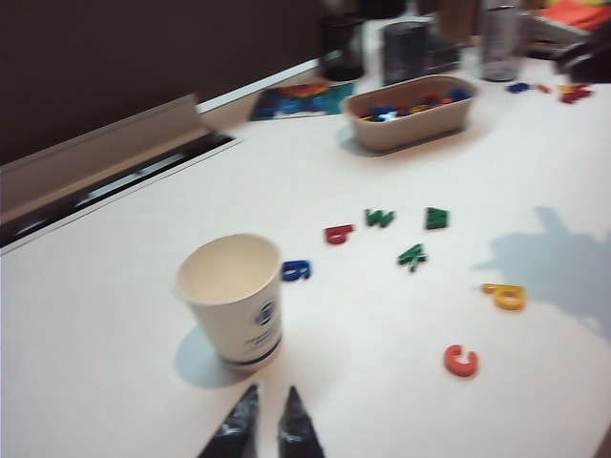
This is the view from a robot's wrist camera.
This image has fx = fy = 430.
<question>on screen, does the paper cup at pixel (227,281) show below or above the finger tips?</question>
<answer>above</answer>
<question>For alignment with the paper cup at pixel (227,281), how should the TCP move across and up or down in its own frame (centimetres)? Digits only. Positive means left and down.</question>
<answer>6.0, 12.1</answer>
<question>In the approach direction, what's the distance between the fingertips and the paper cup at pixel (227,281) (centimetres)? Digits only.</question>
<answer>21.3</answer>
